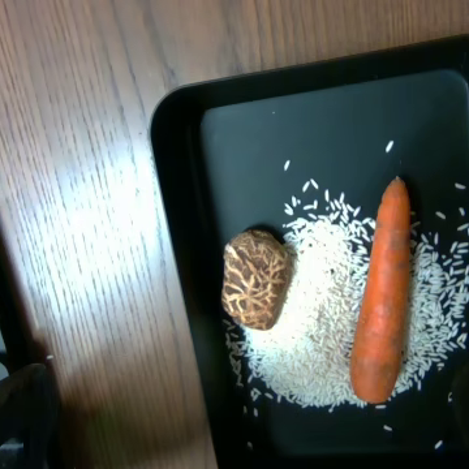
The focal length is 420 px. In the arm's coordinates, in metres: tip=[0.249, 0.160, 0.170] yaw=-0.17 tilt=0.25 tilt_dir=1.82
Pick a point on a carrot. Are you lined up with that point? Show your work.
Carrot: at (381, 325)
Spot straight below the gripper: (283, 227)
Error right in the image ≈ 0.059 m
Error up in the image ≈ -0.052 m
Image right, in the arm's axes = (cos(yaw), sin(yaw)) = (cos(-0.17), sin(-0.17)) = (0.986, -0.169)
Image up, in the arm's axes = (-sin(yaw), cos(yaw)) = (0.169, 0.986)
Move = error right × image right + error up × image up = 0.059 × (0.986, -0.169) + (-0.052) × (0.169, 0.986) = (0.049, -0.061) m
Target = tip + move = (0.249, 0.160) + (0.049, -0.061) = (0.298, 0.099) m
Length of the move = √(0.049² + (-0.061)²) = 0.078 m
Lined up (within 0.02 m)? 0.078 ≥ 0.02, so no
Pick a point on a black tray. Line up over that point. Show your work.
Black tray: at (425, 95)
Spot straight below the gripper: (283, 227)
Error right in the image ≈ 0.078 m
Error up in the image ≈ 0.078 m
Image right, in the arm's axes = (cos(yaw), sin(yaw)) = (cos(-0.17), sin(-0.17)) = (0.986, -0.169)
Image up, in the arm's axes = (-sin(yaw), cos(yaw)) = (0.169, 0.986)
Move = error right × image right + error up × image up = 0.078 × (0.986, -0.169) + 0.078 × (0.169, 0.986) = (0.090, 0.064) m
Target = tip + move = (0.249, 0.160) + (0.090, 0.064) = (0.339, 0.224) m
Length of the move = √(0.090² + 0.064²) = 0.110 m
Lined up already (within 0.02 m)? 0.110 ≥ 0.02, so no
